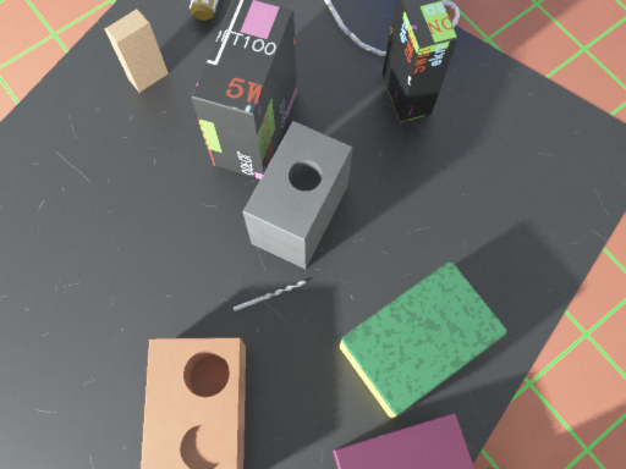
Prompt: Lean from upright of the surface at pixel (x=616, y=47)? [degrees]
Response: 90

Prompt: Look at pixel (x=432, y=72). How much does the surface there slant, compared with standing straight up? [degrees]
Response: 0

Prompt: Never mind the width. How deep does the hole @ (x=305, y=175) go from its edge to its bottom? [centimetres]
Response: 2.0

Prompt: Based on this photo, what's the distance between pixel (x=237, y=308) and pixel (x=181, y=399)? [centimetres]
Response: 7.5

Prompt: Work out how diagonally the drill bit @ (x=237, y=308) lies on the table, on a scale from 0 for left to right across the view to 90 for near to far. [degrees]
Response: 22

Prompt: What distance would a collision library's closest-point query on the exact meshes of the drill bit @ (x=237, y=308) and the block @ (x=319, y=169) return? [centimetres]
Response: 0.9

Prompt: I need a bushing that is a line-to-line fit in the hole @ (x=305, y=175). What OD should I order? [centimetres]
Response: 2.1

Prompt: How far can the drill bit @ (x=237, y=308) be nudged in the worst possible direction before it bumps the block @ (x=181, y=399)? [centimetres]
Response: 2.3

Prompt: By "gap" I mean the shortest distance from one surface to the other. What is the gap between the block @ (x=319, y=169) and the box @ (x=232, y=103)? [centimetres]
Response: 1.3

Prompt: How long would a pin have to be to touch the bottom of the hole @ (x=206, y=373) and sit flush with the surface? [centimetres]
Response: 2.2

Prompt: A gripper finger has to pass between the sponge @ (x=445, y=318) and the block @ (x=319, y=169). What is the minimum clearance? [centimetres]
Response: 5.5

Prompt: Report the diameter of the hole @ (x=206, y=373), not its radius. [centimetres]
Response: 2.7

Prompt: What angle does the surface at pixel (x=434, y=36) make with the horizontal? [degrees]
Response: 1

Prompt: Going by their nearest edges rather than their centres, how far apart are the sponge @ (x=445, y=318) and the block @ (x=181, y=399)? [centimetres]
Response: 6.1

